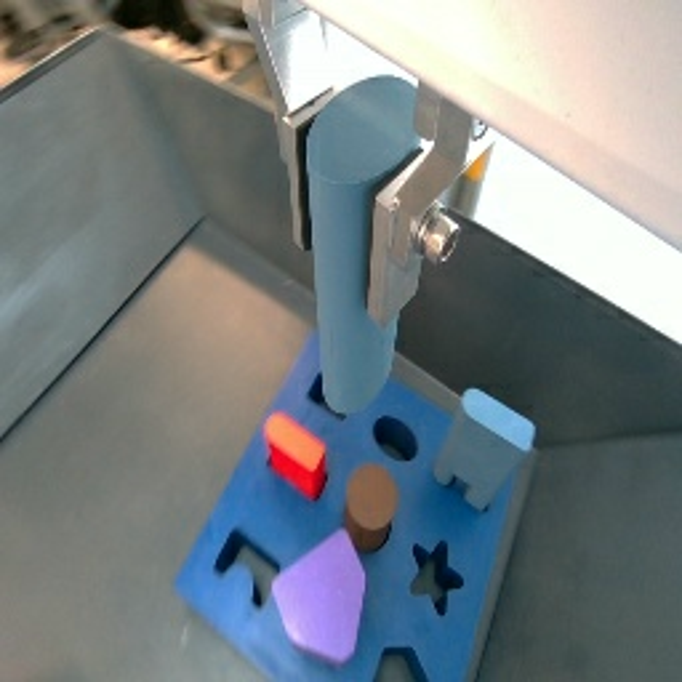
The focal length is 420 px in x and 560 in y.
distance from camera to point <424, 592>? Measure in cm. It's about 37.3 centimetres away.
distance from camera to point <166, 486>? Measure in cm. It's about 42.8 centimetres away.
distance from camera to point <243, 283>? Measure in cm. It's about 54.4 centimetres away.
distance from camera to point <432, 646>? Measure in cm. It's about 32.8 centimetres away.
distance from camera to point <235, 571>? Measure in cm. It's about 34.8 centimetres away.
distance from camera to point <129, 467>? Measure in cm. It's about 43.5 centimetres away.
